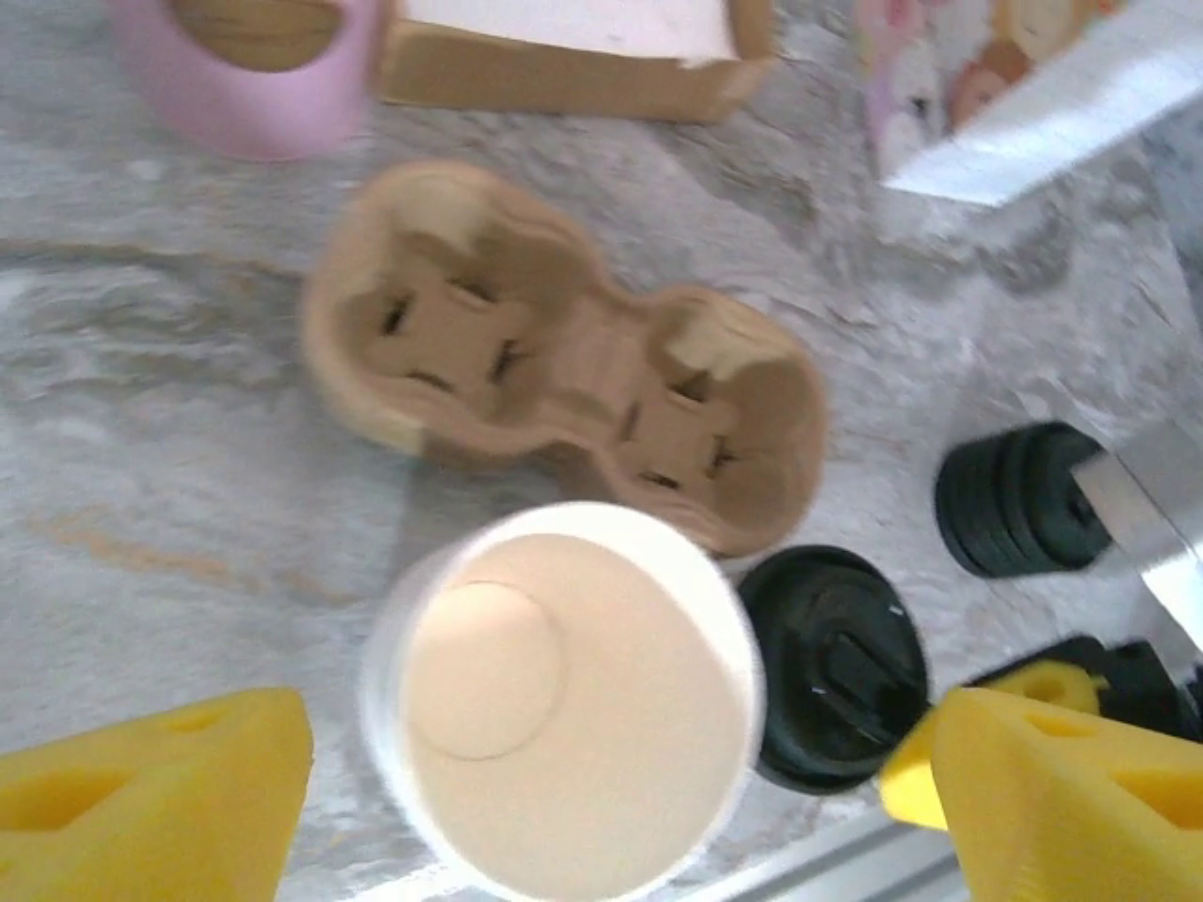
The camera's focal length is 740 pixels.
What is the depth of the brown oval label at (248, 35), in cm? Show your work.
Actual size ~ 4.9 cm
Edge pixels: (188, 35), (335, 35)
Size in pixels = 335 - 188 = 147 px
Depth = focal length * actual size / size in pixels = 740 * 4.9 / 147 = 24.7 cm
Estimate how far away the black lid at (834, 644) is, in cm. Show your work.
Actual size ~ 8.4 cm
Edge pixels: (824, 548), (849, 787)
Size in pixels = sqrt((849 - 824)**2 + (787 - 548)**2) = 240 px
Depth = focal length * actual size / size in pixels = 740 * 8.4 / 240 = 25.9 cm
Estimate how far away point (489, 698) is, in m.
0.260
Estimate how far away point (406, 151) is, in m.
0.363
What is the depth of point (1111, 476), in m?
0.150
